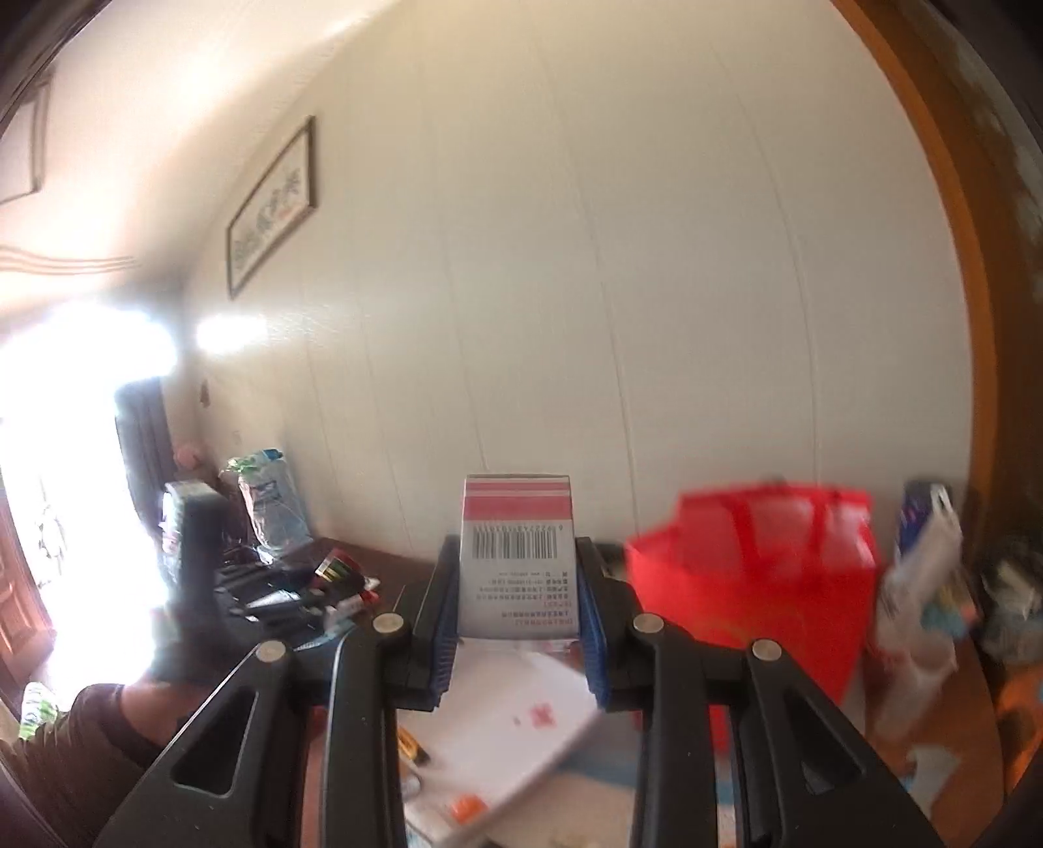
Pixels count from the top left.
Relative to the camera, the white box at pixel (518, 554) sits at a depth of 0.111 metres.
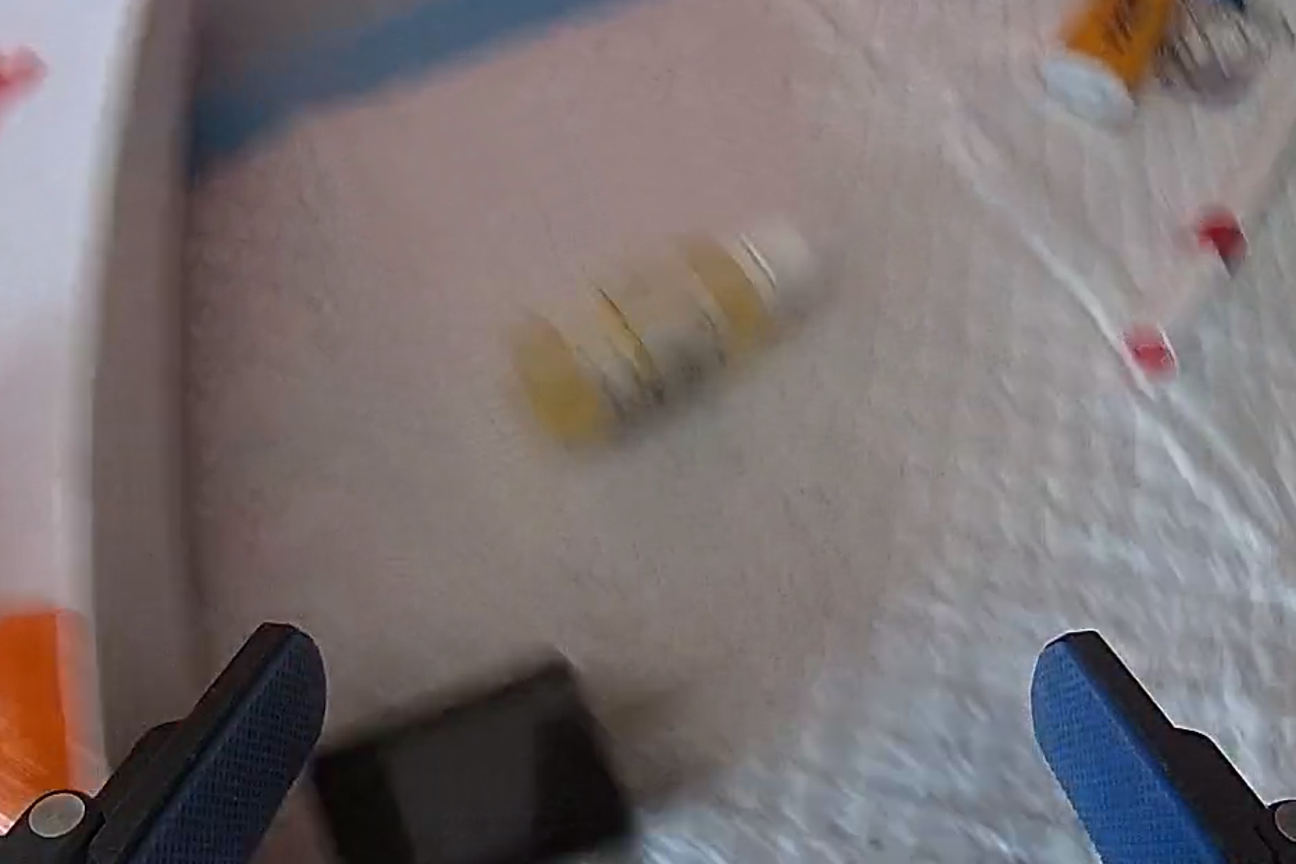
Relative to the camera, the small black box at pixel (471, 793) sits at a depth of 0.106 metres.
